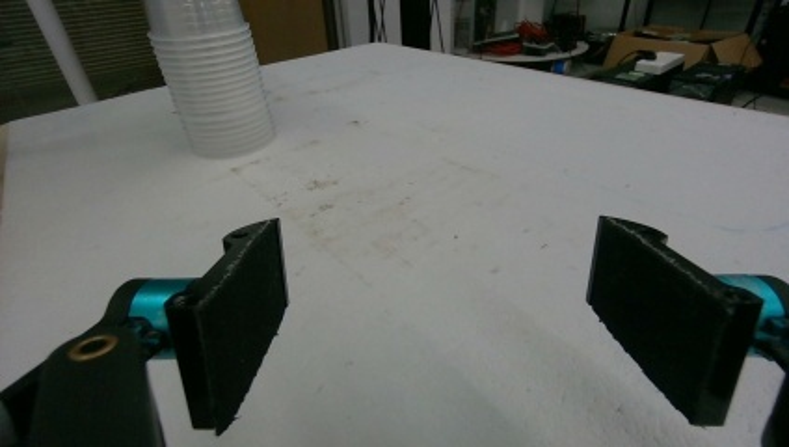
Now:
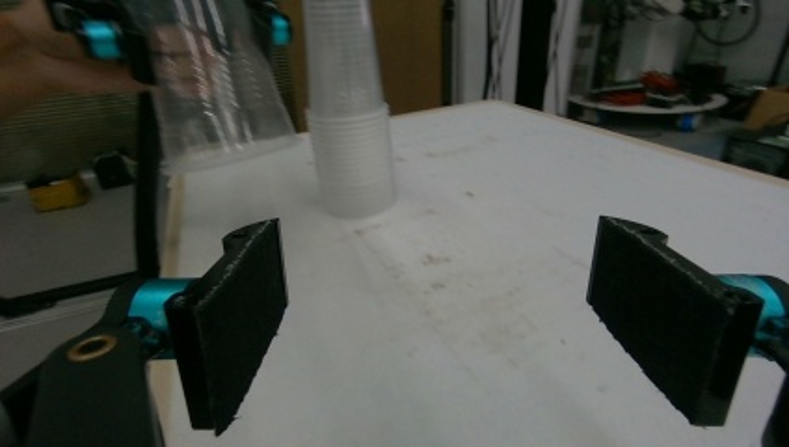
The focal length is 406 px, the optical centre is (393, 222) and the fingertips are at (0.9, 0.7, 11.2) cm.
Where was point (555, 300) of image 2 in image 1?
[446, 202]
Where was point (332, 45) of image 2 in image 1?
out of view
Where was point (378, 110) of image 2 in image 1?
[238, 28]
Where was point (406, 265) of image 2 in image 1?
[290, 193]
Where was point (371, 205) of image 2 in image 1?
[247, 142]
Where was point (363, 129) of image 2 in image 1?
[223, 49]
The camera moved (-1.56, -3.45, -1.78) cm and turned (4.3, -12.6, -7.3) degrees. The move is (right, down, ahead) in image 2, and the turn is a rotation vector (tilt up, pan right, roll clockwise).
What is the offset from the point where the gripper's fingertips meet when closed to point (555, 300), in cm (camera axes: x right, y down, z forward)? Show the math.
Same point in image 1: (446, 202)
Lens distortion: small
Without the rotation = (446, 202) rotated by (-4.3, 12.6, 7.3) degrees = (541, 245)
Disparity in y = 245 - 300 = -55 px
Pixels from centre = 245 - 222 = 23 px
Depth = (focal length × move down - pixels from centre × move ahead) / disparity = (406 × (-3.45) - 23 × (-1.78)) / (-55) = (-1400.7 - (-40.94)) / (-55) = -1359.76 / (-55) = 24.7 cm
Right of the camera = (x - centre x) × depth / focal length = (555 - 393) × 24.7 / 406 = 9.9 cm
Down from the camera = (y - centre y) × depth / focal length = (300 - 222) × 24.7 / 406 = 4.7 cm
From the fingertips = (right, down, depth) - fingertips = (9.9, 4.7, 24.7) - (0.9, 0.7, 11.2) = (9.0, 4.0, 13.5) cm
Between the fingers? no
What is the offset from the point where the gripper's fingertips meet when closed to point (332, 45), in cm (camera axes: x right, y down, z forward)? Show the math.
Same point in image 1: out of view, so can't triangulate
Depth ≈ 29.9 cm
Right of the camera = (x - centre x) × depth / focal length = (332 - 393) × 29.9 / 406 = -4.5 cm
Down from the camera = (y - centre y) × depth / focal length = (45 - 222) × 29.9 / 406 = -13.0 cm
From the fingertips = (right, down, depth) - fingertips = (-4.5, -13.0, 29.9) - (0.9, 0.7, 11.2) = (-5.4, -13.7, 18.7) cm
Between the fingers? no
